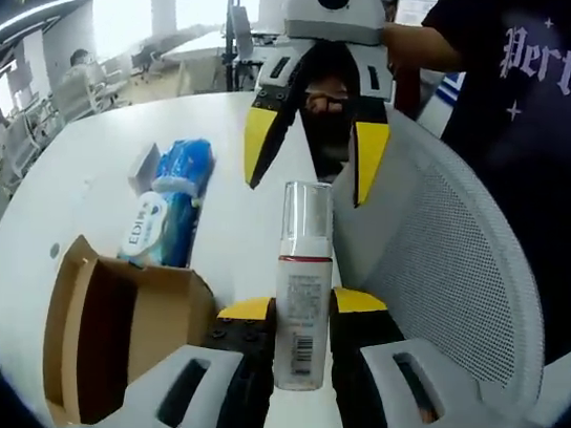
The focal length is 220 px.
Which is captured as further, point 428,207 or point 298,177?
point 298,177

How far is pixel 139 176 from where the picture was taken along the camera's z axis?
1.177 ft

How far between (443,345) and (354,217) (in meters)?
0.242

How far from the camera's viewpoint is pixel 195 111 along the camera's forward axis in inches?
25.02

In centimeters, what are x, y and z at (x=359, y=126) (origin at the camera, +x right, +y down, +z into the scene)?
(4.4, -5.1, 11.9)

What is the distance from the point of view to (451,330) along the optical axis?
16.3cm

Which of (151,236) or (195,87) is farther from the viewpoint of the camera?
(195,87)

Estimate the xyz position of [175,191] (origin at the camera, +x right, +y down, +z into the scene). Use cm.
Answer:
(-18.8, -3.5, 34.6)

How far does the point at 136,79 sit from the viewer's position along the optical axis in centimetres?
302.1

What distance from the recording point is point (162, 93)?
2.543 metres

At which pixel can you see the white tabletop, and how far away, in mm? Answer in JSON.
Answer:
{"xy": [109, 152], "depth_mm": 492}

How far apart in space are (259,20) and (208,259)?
4.808m

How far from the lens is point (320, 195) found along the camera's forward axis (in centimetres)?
11.9

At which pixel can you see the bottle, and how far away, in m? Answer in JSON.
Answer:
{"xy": [302, 299], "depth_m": 0.103}

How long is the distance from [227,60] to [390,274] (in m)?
1.061

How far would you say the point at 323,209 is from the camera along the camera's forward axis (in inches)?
4.59

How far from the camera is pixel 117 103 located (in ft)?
7.690

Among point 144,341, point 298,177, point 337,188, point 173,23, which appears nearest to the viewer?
point 144,341

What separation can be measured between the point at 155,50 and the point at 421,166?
16.298ft
